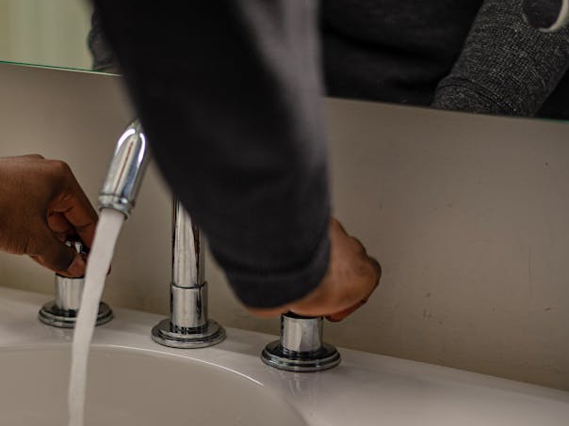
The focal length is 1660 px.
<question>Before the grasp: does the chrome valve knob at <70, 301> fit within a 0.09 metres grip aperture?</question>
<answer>Yes.</answer>
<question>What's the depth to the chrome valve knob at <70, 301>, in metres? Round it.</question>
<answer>1.32 metres.</answer>
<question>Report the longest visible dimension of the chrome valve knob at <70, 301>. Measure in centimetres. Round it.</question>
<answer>7 centimetres.</answer>
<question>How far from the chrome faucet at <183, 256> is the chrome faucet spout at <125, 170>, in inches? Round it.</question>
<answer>6 inches.</answer>
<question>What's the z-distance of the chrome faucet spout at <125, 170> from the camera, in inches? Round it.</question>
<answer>45 inches.</answer>
